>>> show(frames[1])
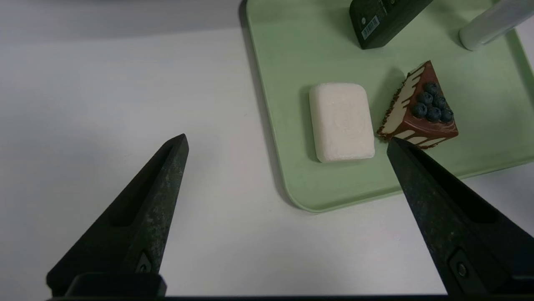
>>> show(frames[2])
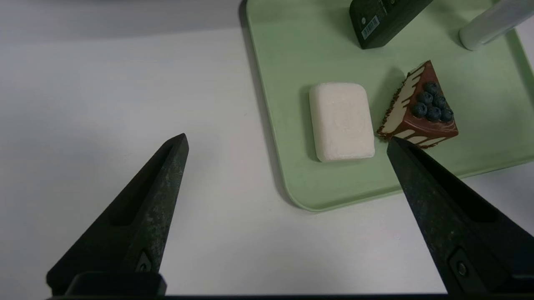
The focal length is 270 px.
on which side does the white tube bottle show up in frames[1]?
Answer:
right
